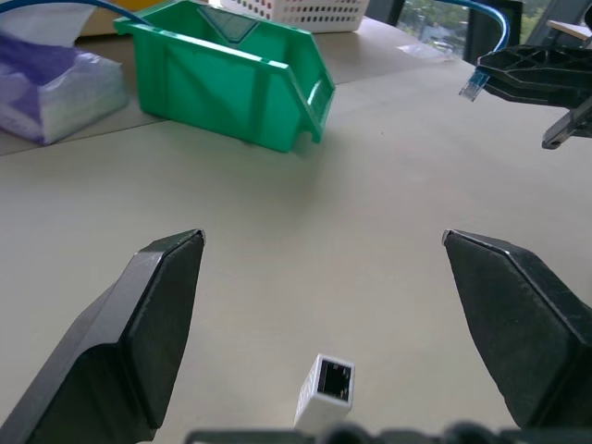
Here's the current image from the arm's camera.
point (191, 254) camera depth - 93 millimeters
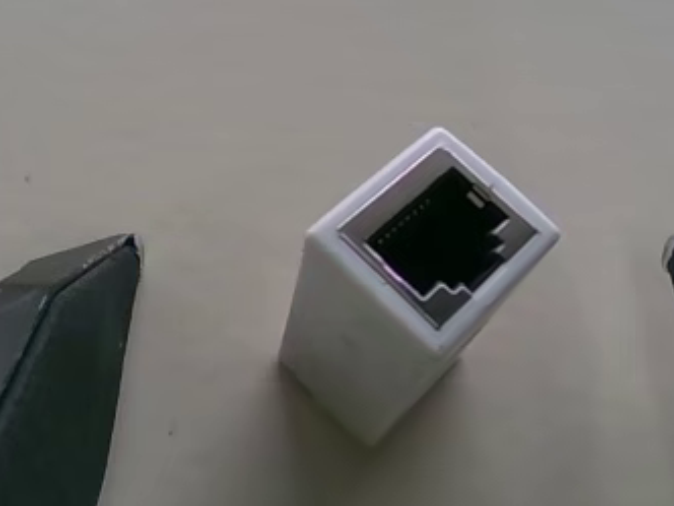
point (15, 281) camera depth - 81 millimeters
